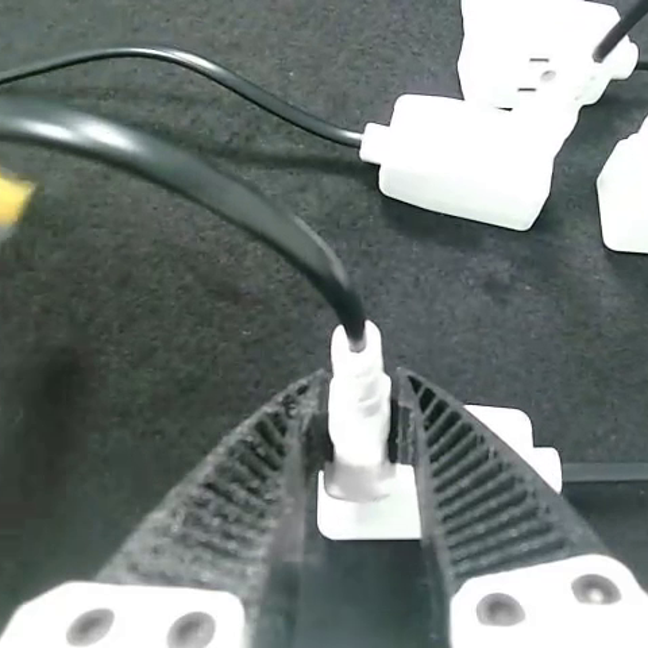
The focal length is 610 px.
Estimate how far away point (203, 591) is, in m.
0.074
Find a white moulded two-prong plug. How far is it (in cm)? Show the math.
Location: (358, 444)
Edge pixels: (330, 411), (390, 411)
Size in pixels = 390 − 330 = 60 px
True size ≈ 1.2 cm
Depth = focal length × true size / size in pixels = 610 × 1.2 / 60 = 12.2 cm
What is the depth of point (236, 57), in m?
0.205
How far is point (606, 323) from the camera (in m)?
0.178
